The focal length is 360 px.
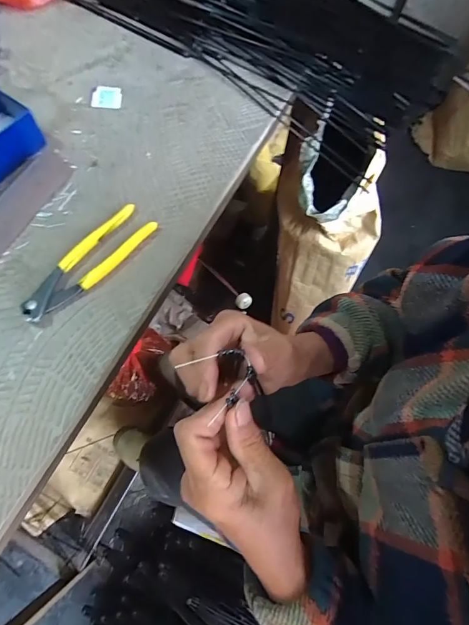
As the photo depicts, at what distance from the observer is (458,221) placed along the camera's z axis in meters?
1.525

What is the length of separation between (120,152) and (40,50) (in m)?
0.227

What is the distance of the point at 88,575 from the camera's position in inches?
36.75

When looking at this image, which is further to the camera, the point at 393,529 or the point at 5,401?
the point at 5,401

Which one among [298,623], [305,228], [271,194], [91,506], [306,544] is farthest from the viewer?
[271,194]

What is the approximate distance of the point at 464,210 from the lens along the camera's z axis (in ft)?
4.941

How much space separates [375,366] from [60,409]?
0.309 metres

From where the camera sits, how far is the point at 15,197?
39.9 cm

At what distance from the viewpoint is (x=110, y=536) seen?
0.973 meters

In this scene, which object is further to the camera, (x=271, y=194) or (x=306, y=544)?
(x=271, y=194)

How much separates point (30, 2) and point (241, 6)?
0.321 m

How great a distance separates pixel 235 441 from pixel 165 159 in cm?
36.9

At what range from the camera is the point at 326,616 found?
215 millimetres

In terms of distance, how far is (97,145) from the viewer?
45.5 cm

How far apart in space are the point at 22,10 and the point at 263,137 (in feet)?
1.438

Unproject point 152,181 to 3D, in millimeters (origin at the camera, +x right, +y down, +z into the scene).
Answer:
(-99, -156, 434)

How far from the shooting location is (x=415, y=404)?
0.254 meters

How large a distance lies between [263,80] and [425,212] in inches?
49.88

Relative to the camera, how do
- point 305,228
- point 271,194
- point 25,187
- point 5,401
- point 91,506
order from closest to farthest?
point 5,401 < point 25,187 < point 305,228 < point 91,506 < point 271,194

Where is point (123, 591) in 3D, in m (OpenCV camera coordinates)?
(-0.281, 0.705, 0.844)

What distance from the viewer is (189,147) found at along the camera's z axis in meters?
0.458

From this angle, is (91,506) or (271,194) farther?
(271,194)

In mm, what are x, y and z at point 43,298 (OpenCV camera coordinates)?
(-196, -14, 357)
